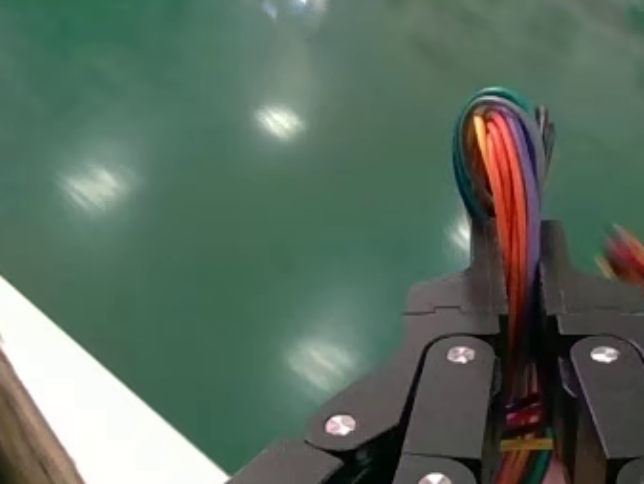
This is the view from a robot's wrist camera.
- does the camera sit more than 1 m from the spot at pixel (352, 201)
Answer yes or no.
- yes
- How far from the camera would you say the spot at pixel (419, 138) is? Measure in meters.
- approximately 2.713 m
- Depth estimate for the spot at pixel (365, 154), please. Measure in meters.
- approximately 2.582 m
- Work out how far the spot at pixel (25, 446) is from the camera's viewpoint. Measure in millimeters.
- approximately 480 mm
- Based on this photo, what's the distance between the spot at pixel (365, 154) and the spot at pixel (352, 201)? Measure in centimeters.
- approximately 26.6 cm
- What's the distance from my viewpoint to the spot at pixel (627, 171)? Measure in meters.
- approximately 2.862 m
